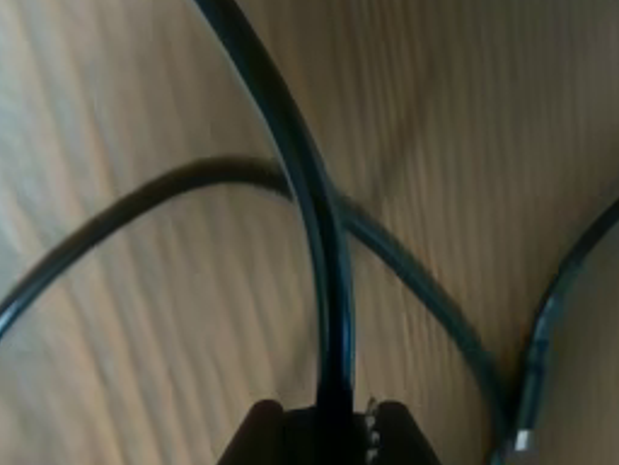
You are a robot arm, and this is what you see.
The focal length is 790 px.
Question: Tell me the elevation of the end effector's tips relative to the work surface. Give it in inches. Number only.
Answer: 3.5

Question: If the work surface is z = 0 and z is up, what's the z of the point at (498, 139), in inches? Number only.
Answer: 0.0

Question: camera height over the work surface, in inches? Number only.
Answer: 6.5

